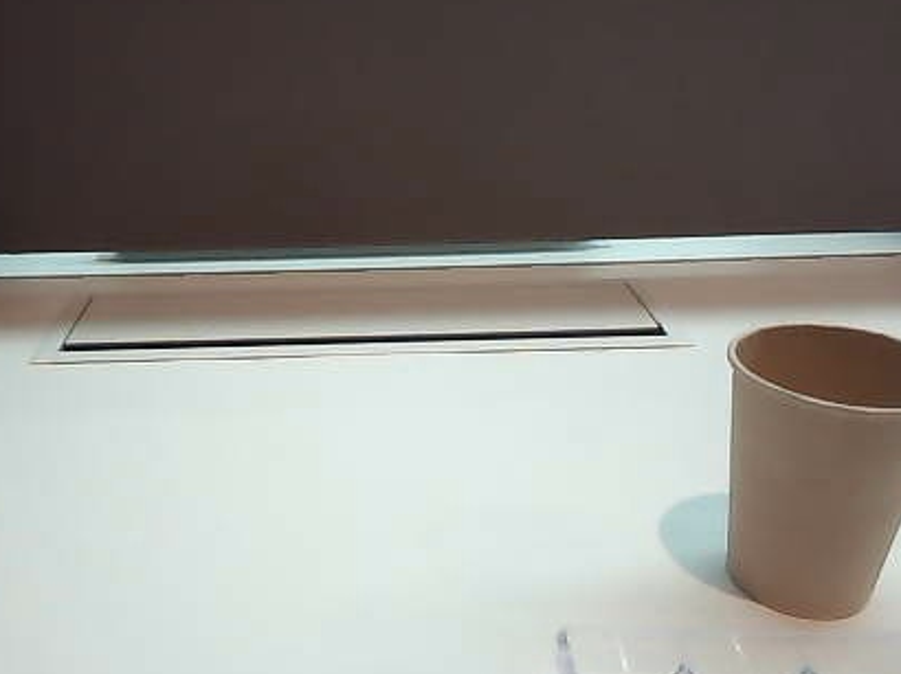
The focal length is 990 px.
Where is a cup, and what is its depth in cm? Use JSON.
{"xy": [842, 407], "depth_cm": 33.1}
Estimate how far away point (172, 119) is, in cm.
66.5
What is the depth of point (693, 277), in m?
0.709
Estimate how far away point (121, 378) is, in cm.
56.7
